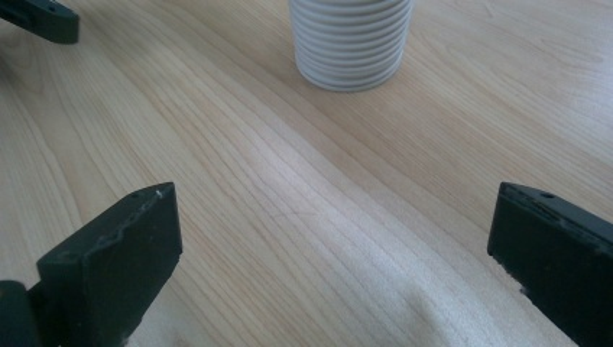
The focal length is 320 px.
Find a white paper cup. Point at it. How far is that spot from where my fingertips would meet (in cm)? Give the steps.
Where the fingertips would meet: at (330, 191), depth ~ 11.2 cm
White paper cup: at (350, 32), depth ~ 16.6 cm
Forward = object depth - fingertip depth = 16.6 - 11.2 = 5.4 cm
Right of the fingertips ~ 1.5 cm
Down from the fingertips ~ -8.1 cm
Total distance = sqrt(forward**2 + right**2 + down**2) = sqrt(5.4**2 + 1.5**2 + (-8.1)**2) = 9.8 cm
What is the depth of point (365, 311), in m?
0.133
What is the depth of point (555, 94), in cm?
18.5
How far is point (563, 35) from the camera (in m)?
0.213
